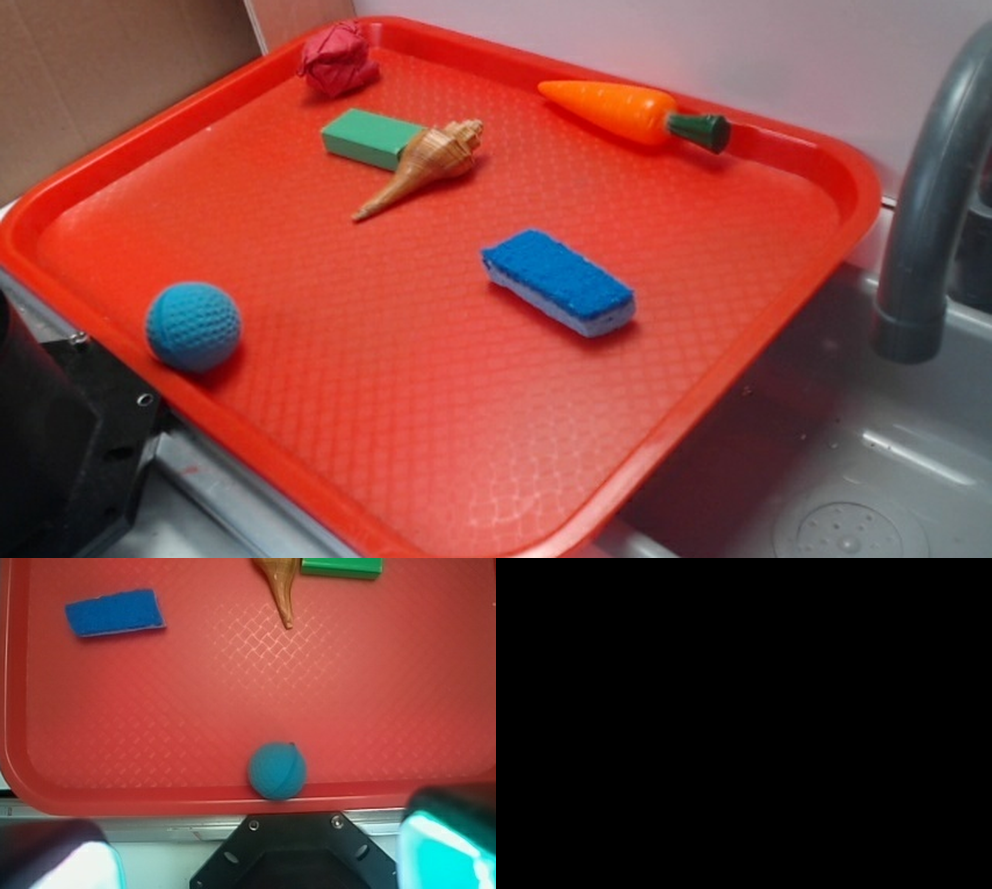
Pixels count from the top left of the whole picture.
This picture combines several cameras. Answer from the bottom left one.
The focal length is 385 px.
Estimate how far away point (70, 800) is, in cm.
27.2
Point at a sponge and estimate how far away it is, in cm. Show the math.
Position in the image: (117, 614)
Endpoints: (67, 619), (159, 607)
Size in the image = √((159 − 67)² + (619 − 607)²) = 93 px
Actual size ≈ 6.8 cm
Depth = focal length × actual size / size in the image = 385 × 6.8 / 93 = 28.2 cm
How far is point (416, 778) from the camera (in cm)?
28.4
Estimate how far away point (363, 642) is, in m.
0.291
